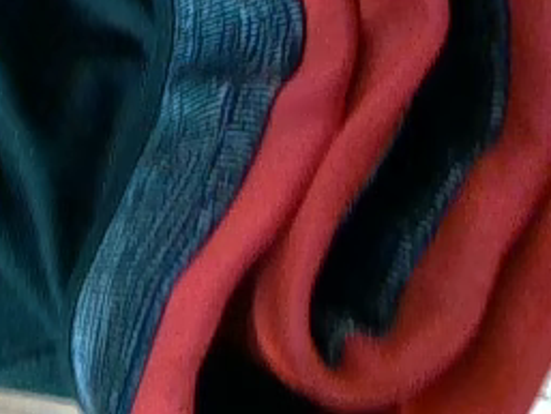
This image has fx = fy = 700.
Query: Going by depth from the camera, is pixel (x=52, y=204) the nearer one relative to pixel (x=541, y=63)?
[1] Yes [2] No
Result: [2]
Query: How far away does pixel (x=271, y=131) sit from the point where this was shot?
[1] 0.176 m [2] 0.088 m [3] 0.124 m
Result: [2]
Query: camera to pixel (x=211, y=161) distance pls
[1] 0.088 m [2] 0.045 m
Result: [1]
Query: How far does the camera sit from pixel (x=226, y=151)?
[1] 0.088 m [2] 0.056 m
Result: [1]
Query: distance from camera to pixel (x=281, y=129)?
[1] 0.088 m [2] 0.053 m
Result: [1]
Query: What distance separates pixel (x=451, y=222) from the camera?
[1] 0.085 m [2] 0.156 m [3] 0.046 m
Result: [1]
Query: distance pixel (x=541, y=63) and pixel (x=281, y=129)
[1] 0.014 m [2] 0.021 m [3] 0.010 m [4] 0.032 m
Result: [4]
